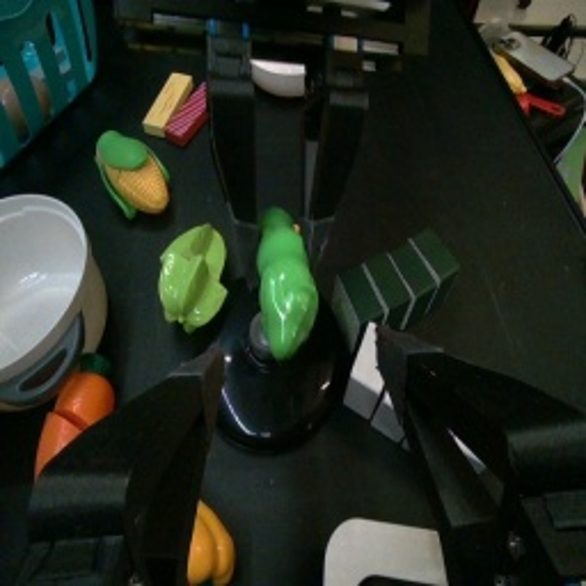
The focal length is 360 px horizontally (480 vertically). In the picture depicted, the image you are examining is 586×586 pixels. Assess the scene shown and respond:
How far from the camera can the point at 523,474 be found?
0.071m

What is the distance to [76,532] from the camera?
0.068m

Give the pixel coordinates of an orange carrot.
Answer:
(76, 413)

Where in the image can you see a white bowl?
[46, 271]

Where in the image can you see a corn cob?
(131, 175)

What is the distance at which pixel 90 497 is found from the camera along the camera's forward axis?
69mm

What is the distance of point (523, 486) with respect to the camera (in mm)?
71

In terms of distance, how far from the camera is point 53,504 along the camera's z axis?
2.69 inches
